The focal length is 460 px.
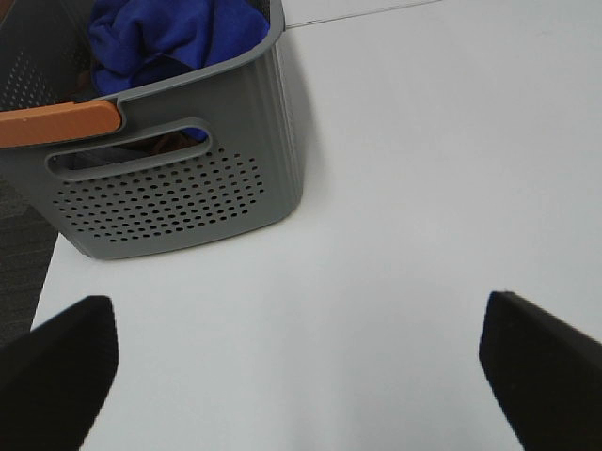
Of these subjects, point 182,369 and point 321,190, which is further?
point 321,190

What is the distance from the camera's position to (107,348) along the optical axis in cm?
11.4

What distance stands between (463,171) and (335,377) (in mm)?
243

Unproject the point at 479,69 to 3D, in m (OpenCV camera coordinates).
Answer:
(0.219, -0.164, 0.568)

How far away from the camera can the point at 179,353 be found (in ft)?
1.256

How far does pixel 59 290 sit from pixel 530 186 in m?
0.455

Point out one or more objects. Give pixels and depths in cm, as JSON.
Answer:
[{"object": "grey perforated basket", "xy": [170, 197], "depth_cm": 38.6}, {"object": "towel", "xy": [170, 38], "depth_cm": 54.5}, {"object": "orange handle", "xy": [56, 123], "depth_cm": 30.0}]

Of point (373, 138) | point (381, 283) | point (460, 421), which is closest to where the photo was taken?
point (460, 421)

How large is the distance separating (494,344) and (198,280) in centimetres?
34.2

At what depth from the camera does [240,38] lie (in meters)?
0.528

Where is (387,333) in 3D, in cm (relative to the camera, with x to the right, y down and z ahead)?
(7.0, 10.2, 37.0)

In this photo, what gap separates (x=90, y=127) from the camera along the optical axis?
0.303 m

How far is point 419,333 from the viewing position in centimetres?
36.7

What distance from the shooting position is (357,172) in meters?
0.486

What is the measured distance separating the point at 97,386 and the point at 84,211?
30.7 centimetres

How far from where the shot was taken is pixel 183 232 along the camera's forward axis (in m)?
0.423

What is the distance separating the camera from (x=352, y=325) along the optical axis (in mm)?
378

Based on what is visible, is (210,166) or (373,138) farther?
(373,138)
